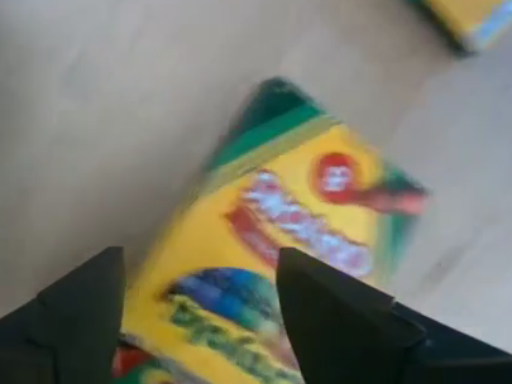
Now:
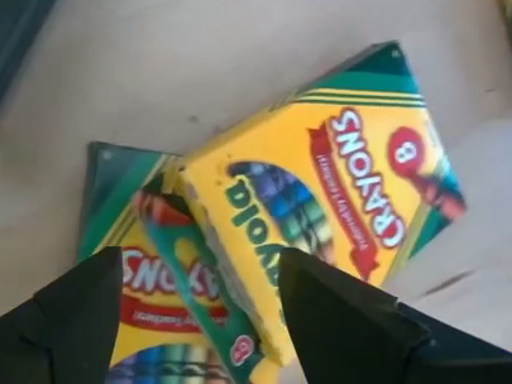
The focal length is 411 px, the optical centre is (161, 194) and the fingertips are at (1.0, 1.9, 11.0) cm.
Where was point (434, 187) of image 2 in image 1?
[384, 193]
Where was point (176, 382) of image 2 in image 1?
out of view
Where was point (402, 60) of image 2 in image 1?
[294, 90]
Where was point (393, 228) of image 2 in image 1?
[359, 256]
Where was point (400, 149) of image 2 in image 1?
[330, 178]
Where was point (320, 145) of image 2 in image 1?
[242, 224]
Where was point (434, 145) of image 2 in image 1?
[366, 152]
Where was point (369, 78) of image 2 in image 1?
[266, 129]
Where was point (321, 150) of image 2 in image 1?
[246, 228]
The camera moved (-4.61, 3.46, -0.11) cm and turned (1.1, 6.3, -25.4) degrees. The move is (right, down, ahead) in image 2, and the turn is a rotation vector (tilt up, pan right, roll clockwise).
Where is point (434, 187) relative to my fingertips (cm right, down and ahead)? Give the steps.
Same point in image 1: (384, 193)
Lens distortion: small
With the camera's turn undone = (384, 193) rotated by (-1.1, -6.3, 25.4) degrees = (309, 282)
Disparity in x = 309 - 434 = -125 px
Pixels from centre = 309 - 161 = 148 px
Depth = (focal length × move right - pixels from centre × move ahead) / disparity = (411 × (-4.61) - 148 × (-0.11)) / (-125) = (-1894.71 - (-16.28)) / (-125) = -1878.43 / (-125) = 15.0 cm
Right of the camera = (x - centre x) × depth / focal length = (434 - 161) × 15.0 / 411 = 10.0 cm
Down from the camera = (y - centre y) × depth / focal length = (187 - 194) × 15.0 / 411 = -0.3 cm
From the fingertips = (right, down, depth) - fingertips = (10.0, -0.3, 15.0) - (1.0, 1.9, 11.0) = (9.0, -2.2, 4.0) cm
Between the fingers? no
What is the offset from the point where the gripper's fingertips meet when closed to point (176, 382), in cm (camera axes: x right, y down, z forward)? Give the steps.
Same point in image 1: out of view, so can't triangulate
Depth ≈ 13.2 cm
Right of the camera = (x - centre x) × depth / focal length = (176 - 161) × 13.2 / 411 = 0.5 cm
Down from the camera = (y - centre y) × depth / focal length = (382 - 194) × 13.2 / 411 = 6.0 cm
From the fingertips = (right, down, depth) - fingertips = (0.5, 6.0, 13.2) - (1.0, 1.9, 11.0) = (-0.5, 4.1, 2.2) cm
Between the fingers? no
